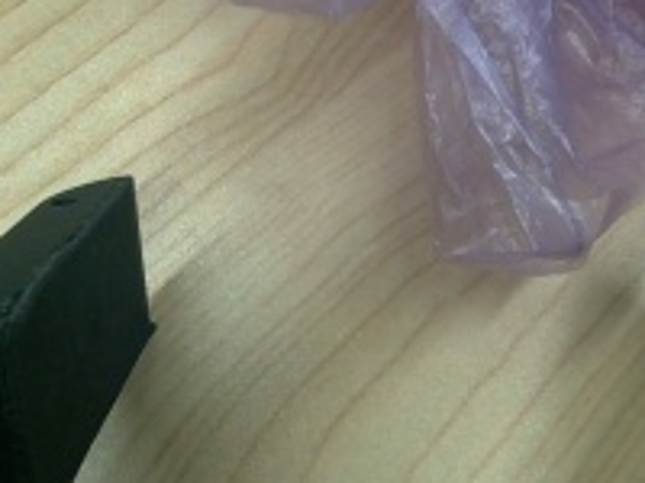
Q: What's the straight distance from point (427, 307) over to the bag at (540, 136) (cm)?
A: ~3.4 cm
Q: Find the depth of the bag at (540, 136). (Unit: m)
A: Around 0.079 m.
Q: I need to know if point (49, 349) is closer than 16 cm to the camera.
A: Yes
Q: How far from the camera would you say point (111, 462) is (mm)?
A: It's 97 mm away.
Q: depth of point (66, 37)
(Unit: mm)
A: About 128 mm from the camera.
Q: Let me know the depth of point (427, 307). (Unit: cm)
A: Maybe 10.4 cm.
